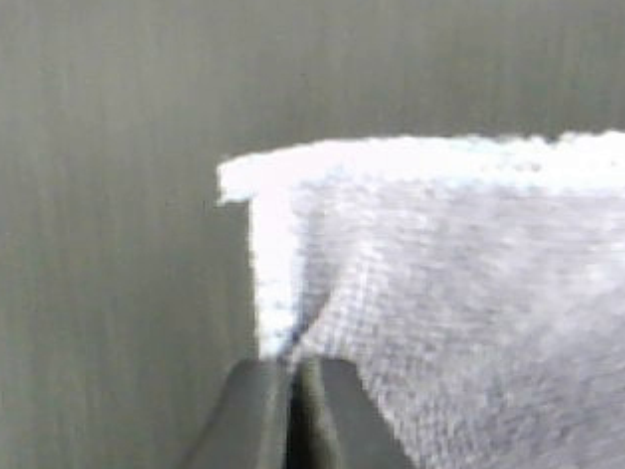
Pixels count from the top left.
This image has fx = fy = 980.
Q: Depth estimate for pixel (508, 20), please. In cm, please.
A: 27.3 centimetres
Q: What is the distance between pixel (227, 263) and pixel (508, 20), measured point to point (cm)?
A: 10.4 centimetres
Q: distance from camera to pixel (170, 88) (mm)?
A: 274 millimetres
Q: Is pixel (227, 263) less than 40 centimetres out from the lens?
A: Yes
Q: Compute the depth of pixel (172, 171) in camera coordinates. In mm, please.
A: 264 millimetres
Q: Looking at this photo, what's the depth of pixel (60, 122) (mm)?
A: 273 millimetres
